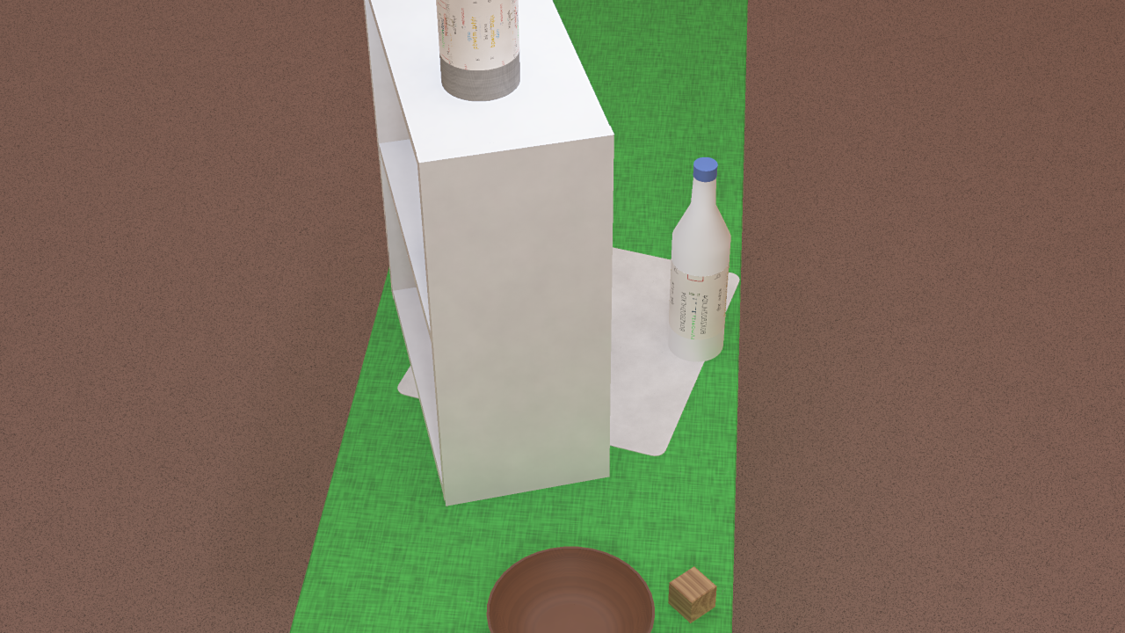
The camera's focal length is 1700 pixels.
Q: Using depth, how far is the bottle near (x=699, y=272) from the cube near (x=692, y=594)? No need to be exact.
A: approx. 0.5 metres
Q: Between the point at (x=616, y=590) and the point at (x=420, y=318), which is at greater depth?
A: the point at (x=420, y=318)
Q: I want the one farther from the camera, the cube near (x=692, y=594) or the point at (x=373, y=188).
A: the point at (x=373, y=188)
